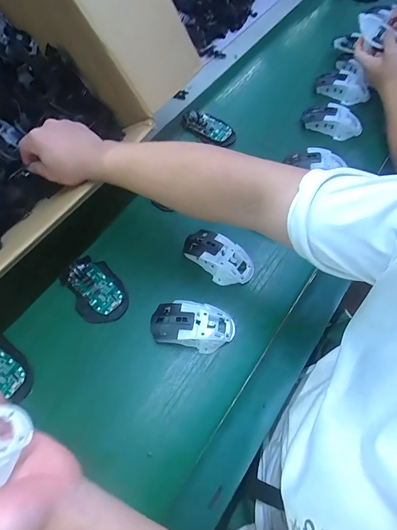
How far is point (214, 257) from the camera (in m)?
0.513
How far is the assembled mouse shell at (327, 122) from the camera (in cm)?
66.7
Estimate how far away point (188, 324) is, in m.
0.462
